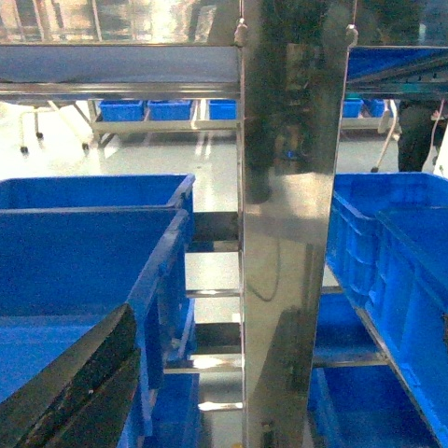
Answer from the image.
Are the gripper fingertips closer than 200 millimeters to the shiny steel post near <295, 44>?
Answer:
yes
